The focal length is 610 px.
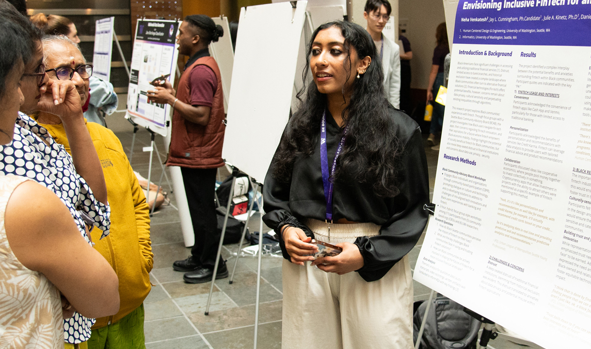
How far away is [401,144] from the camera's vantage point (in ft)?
6.46

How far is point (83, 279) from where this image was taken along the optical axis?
1.10m

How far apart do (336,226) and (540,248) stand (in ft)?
2.07

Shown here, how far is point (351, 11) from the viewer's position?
349cm

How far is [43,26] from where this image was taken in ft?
8.26

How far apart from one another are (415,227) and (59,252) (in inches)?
48.0

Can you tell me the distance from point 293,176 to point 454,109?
0.57 m

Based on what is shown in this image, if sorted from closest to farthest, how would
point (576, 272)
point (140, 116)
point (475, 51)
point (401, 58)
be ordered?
point (576, 272) → point (475, 51) → point (140, 116) → point (401, 58)

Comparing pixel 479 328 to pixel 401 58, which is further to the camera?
pixel 401 58

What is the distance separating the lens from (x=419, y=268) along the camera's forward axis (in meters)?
2.05

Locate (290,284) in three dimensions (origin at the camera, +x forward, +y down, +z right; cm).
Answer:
(211, 38, -2)

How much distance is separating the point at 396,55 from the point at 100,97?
2.67 m

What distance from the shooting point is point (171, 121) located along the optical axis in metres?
4.69

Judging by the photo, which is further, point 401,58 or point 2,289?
point 401,58

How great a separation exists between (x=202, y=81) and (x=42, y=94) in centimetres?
261

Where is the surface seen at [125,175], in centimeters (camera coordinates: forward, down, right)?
(190, 0, -54)

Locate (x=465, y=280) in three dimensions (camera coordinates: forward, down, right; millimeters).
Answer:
(1882, 325, 524)

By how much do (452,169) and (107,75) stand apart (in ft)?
18.1

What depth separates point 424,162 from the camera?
6.52 feet

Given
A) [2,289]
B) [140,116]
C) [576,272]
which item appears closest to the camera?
[2,289]

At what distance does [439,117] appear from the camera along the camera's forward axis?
31.2ft

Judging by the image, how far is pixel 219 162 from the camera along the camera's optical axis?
13.6 ft
